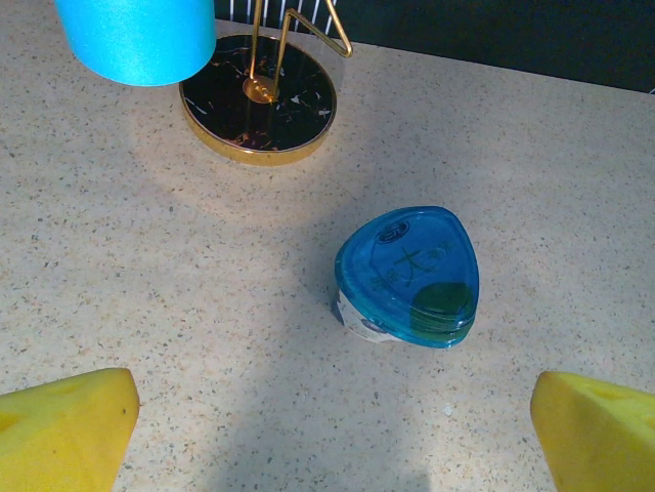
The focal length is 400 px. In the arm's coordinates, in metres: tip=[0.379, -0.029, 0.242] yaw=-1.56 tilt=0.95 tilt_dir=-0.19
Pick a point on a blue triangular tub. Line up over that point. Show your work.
Blue triangular tub: at (408, 272)
Going straight down, the gripper lands at: (253, 422)
Gap right in the picture ≈ 0.085 m
Gap up in the picture ≈ 0.089 m
Picture right, in the arm's axes = (cos(yaw), sin(yaw)) = (cos(-1.56), sin(-1.56)) = (0.011, -1.000)
Picture up, in the arm's axes = (-sin(yaw), cos(yaw)) = (1.000, 0.011)
Move = gap right · picture right + gap up · picture up = 0.085 · (0.011, -1.000) + 0.089 · (1.000, 0.011) = (0.090, -0.084) m
Target = tip + move = (0.379, -0.029) + (0.090, -0.084) = (0.469, -0.113) m
Length of the move = √(0.090² + (-0.084)²) = 0.123 m
Already lined up (within 0.02 m)? 0.123 ≥ 0.02, so no
